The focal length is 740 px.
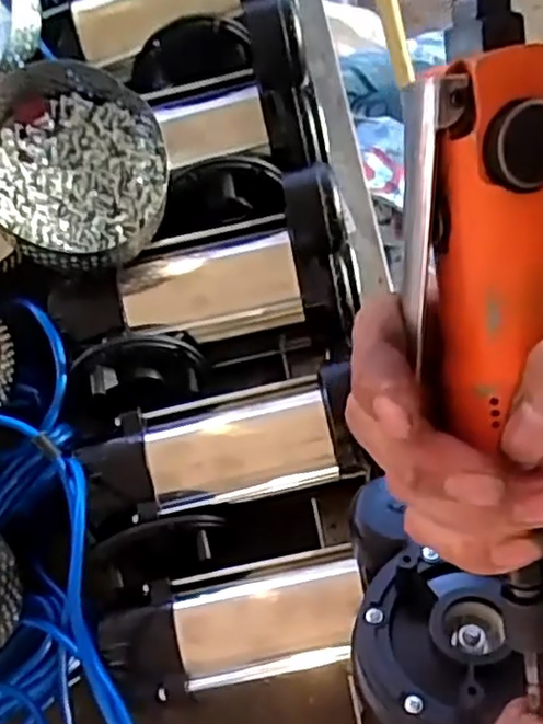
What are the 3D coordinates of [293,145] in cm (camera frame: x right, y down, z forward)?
(1.9, -15.8, 61.8)

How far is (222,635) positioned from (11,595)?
15.8 cm

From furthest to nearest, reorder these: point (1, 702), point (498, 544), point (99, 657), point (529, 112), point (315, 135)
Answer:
point (315, 135)
point (1, 702)
point (99, 657)
point (498, 544)
point (529, 112)

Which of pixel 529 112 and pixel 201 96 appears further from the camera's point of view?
pixel 201 96

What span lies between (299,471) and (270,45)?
0.31 meters

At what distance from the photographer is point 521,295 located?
0.20 meters

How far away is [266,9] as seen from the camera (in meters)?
0.58

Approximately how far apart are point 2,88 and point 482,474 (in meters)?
0.50

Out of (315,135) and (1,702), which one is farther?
(315,135)

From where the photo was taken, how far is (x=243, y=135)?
624 millimetres

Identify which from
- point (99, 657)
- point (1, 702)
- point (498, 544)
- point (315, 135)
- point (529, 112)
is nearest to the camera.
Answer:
point (529, 112)

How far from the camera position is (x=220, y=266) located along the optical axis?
1.951ft

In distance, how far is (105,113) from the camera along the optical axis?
1.996 feet

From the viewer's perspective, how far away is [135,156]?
1.979 ft

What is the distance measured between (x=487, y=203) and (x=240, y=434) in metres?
0.38

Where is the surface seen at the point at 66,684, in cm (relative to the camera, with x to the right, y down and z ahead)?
(-15.7, 24.4, 53.3)

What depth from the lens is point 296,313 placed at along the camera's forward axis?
22.86 inches

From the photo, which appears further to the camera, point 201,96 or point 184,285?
point 201,96

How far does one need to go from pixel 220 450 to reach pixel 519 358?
355 millimetres

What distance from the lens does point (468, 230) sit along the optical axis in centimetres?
19.9

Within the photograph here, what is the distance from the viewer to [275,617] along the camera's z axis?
1.595 feet

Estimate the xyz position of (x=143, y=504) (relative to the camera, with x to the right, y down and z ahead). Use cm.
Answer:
(-9.1, 10.3, 52.4)

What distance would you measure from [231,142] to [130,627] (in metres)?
0.38
